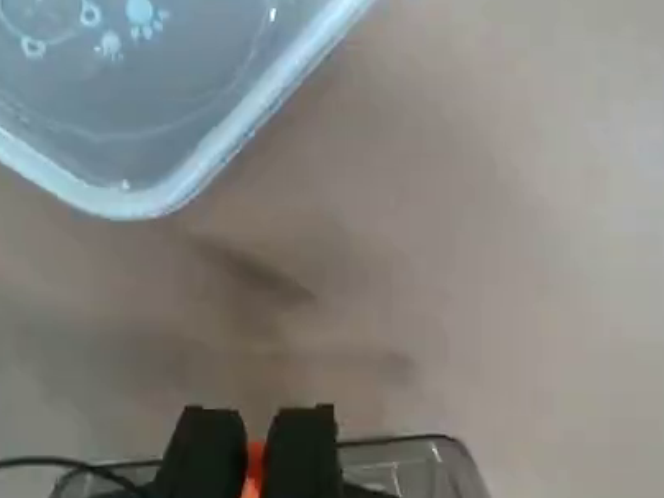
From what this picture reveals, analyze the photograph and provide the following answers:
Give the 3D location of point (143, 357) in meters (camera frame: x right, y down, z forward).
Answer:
(-0.070, 0.040, 0.232)

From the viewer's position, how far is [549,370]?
0.26 m

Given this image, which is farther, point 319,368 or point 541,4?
point 319,368

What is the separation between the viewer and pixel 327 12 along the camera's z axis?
0.18m

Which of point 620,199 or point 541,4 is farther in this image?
point 620,199

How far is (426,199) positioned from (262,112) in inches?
2.44

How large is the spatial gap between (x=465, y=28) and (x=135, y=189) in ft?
0.36

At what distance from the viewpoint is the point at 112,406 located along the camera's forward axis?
0.795ft

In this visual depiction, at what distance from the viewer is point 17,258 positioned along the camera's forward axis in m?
0.20

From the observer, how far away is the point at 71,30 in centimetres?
17.1

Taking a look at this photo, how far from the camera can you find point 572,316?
245 mm

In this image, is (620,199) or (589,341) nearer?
(620,199)

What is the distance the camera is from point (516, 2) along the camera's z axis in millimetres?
183

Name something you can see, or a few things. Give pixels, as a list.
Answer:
- clear drawer (426,459)

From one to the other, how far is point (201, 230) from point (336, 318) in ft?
0.20

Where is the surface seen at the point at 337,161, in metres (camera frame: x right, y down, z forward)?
(0.002, -0.028, 0.201)

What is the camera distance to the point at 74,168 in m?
0.19

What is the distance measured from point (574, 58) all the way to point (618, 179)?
0.05m
